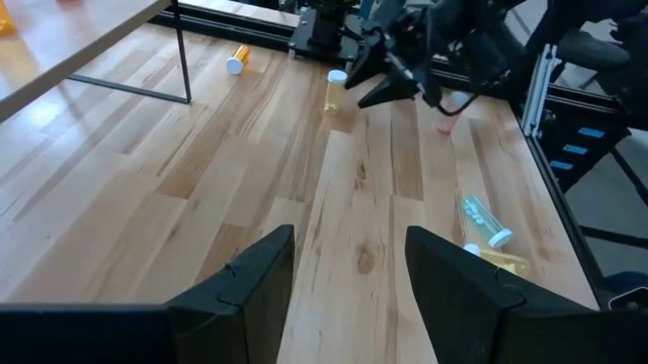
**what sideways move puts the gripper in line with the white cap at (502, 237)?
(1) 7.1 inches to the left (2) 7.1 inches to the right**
(2)

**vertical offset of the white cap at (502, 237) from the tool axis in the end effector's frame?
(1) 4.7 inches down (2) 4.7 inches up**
(1)

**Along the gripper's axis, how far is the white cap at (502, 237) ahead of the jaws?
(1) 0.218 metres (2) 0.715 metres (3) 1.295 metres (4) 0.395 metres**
(1)

